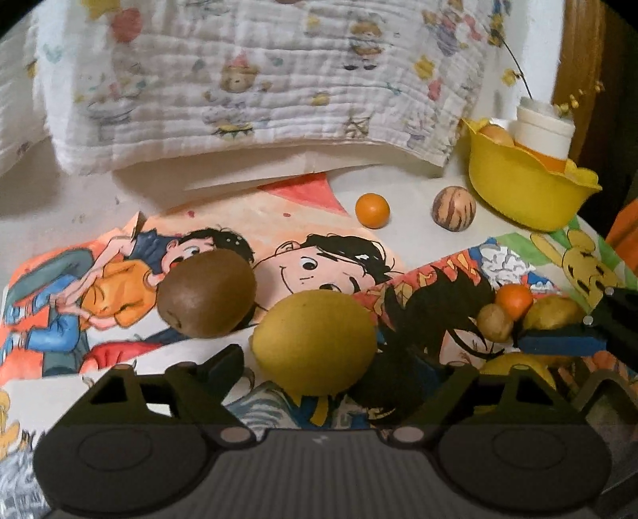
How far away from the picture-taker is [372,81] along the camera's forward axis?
0.786 ft

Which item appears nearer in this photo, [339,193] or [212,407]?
[212,407]

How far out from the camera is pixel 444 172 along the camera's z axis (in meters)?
0.40

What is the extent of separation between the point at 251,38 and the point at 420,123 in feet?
0.68

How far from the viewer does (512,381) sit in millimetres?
81

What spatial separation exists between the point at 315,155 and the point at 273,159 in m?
0.04

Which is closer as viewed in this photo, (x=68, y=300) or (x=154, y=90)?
(x=154, y=90)

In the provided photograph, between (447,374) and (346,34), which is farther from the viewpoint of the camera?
(346,34)

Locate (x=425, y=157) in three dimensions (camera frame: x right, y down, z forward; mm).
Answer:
(130, -149, 334)

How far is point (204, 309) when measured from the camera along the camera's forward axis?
155 millimetres

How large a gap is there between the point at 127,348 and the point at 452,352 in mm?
218

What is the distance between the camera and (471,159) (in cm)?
33.7

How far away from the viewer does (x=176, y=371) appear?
0.10 m

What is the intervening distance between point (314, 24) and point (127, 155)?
0.18 meters

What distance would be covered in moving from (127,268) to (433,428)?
24.9 centimetres

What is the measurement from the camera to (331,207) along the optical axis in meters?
0.31

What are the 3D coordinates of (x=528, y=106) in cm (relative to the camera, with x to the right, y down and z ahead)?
(25.0, -20.6, 24.8)

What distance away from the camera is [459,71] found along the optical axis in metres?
0.26

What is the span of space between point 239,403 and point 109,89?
207mm

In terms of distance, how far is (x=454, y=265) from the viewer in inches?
9.72

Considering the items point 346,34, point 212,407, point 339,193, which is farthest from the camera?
point 339,193

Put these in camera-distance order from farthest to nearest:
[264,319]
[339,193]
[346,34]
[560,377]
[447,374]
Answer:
[339,193], [346,34], [560,377], [264,319], [447,374]

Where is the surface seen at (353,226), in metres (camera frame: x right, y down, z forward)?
(0.031, -0.049, 0.285)
